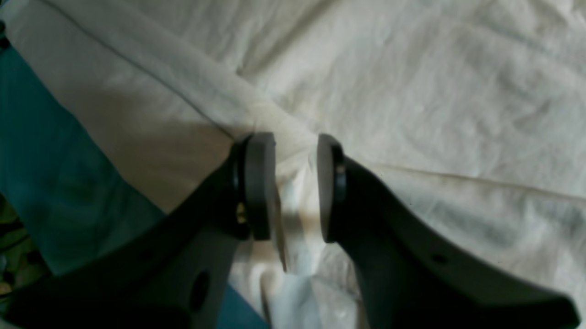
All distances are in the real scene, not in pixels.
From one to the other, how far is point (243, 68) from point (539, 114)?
19.9 centimetres

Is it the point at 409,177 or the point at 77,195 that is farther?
the point at 77,195

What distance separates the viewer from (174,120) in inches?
8.45

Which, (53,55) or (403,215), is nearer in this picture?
(403,215)

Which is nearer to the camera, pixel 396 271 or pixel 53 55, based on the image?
pixel 396 271

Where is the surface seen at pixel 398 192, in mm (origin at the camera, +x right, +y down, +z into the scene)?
(66, 17, 158)

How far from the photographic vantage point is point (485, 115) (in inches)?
6.00

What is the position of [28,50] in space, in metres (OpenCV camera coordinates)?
(-0.308, -0.132, 0.284)

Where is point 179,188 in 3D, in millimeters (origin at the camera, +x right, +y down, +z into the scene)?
(-93, 20, 203)

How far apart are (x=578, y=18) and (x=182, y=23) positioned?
0.286m

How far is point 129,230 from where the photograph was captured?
21.4 cm

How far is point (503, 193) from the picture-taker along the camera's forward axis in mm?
143

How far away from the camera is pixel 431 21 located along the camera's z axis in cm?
16.9

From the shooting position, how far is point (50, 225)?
0.242m

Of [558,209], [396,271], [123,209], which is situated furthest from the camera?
[123,209]

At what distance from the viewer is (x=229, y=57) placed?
0.685 ft

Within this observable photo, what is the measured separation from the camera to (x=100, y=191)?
22.9cm

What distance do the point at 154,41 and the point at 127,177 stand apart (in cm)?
12.8

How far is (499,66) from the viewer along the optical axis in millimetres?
154

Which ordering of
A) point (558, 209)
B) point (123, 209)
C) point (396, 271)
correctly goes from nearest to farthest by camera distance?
1. point (396, 271)
2. point (558, 209)
3. point (123, 209)

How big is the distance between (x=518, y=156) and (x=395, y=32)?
0.362ft

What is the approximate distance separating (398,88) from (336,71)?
0.148 ft

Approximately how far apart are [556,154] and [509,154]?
0.075ft
